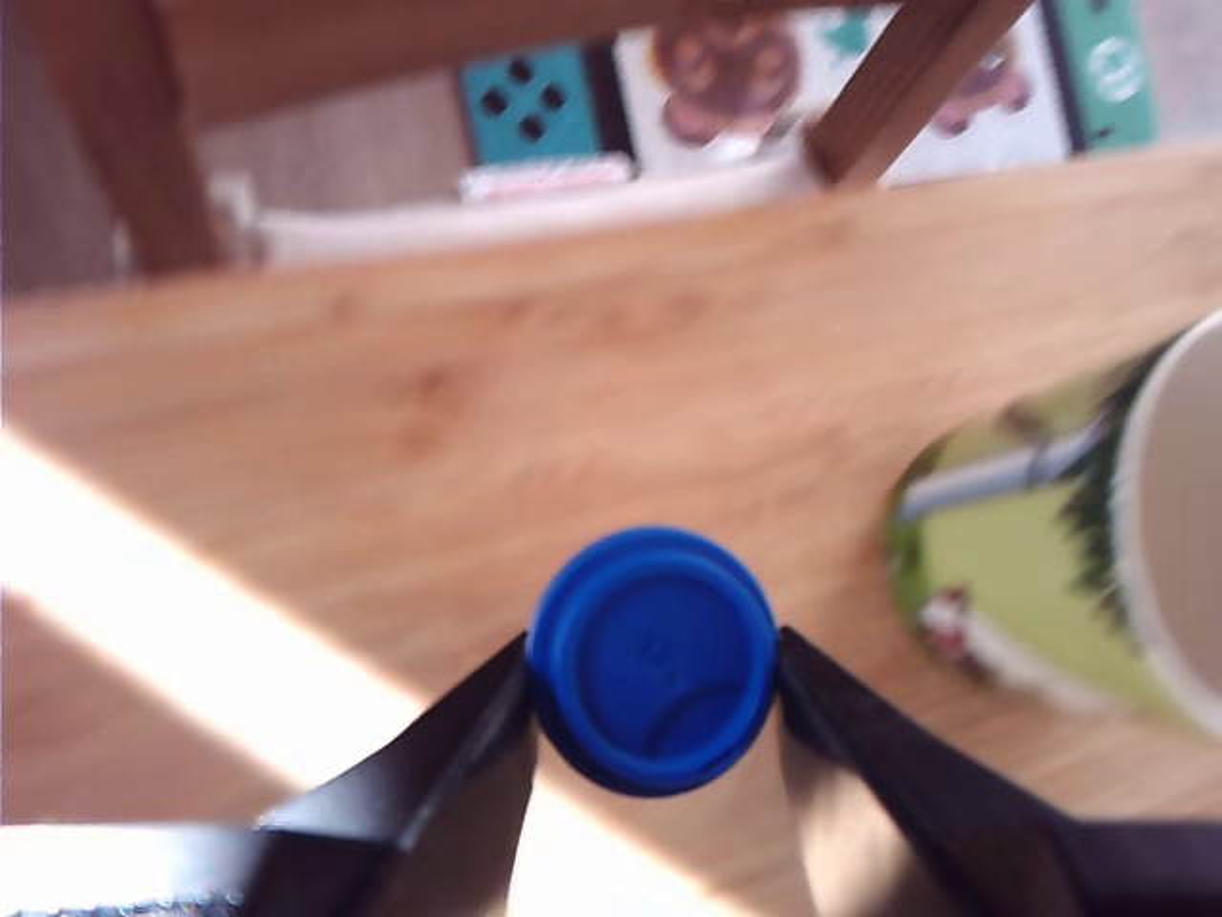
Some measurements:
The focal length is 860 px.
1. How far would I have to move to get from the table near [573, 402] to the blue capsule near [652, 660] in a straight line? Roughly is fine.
102 millimetres
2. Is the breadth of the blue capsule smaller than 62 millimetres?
yes
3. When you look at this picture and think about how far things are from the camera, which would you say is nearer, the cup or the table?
the cup
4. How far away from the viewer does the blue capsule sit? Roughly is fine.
113 millimetres
